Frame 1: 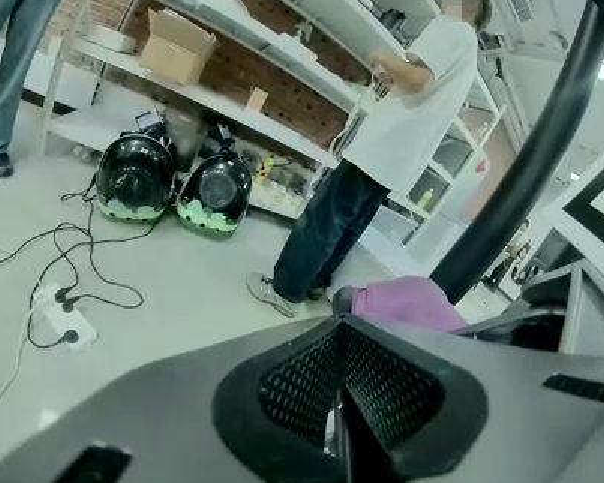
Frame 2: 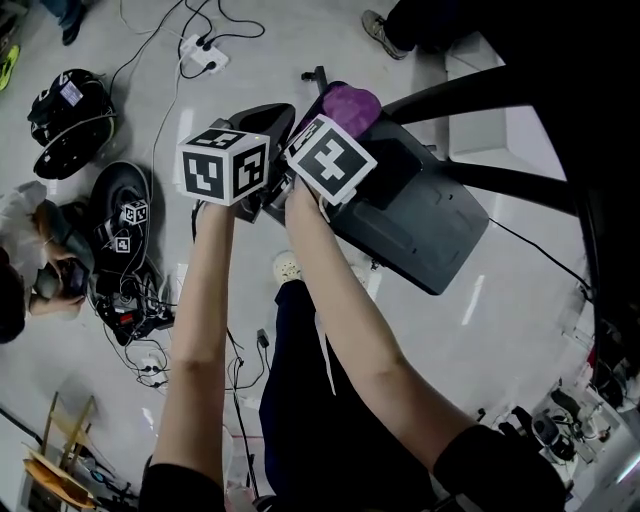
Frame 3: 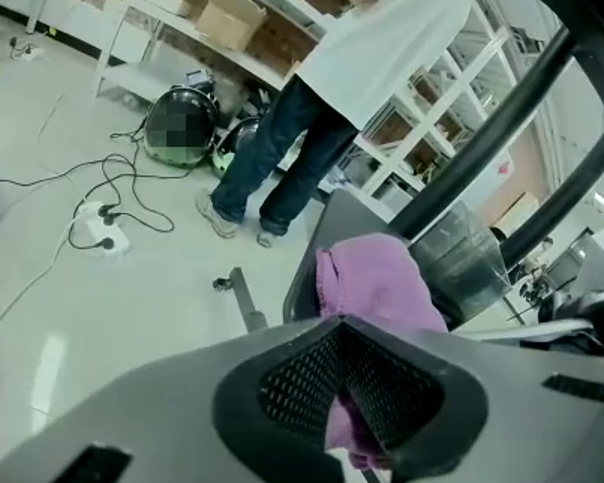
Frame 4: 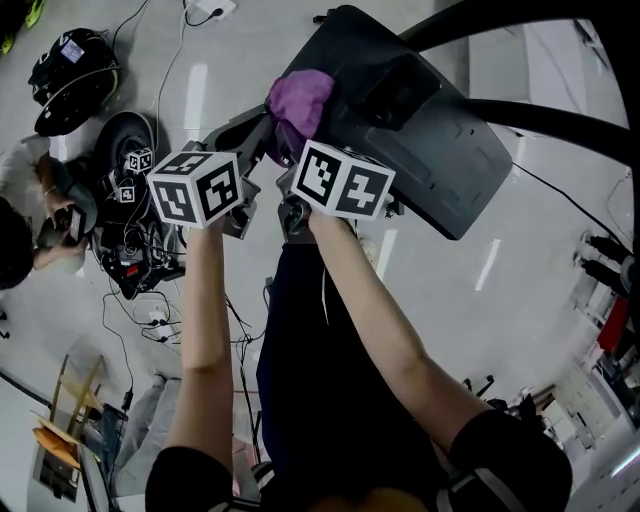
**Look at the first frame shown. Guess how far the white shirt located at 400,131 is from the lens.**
approximately 62.5 centimetres

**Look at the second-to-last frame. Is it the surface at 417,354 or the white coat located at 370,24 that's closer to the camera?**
the surface at 417,354

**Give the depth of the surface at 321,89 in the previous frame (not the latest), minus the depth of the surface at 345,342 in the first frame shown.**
47.6 centimetres

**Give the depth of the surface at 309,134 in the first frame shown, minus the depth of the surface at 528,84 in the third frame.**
168.2 centimetres

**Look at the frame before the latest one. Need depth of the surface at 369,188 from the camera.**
approximately 169.9 centimetres

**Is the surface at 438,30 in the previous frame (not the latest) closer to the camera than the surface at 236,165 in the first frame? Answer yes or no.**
yes

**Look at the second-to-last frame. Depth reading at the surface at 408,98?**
approximately 121.1 centimetres

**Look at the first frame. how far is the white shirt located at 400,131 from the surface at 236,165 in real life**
approximately 78.1 centimetres

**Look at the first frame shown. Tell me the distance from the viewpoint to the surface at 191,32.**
approximately 64.8 centimetres

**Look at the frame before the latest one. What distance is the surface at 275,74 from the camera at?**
approximately 112.3 centimetres

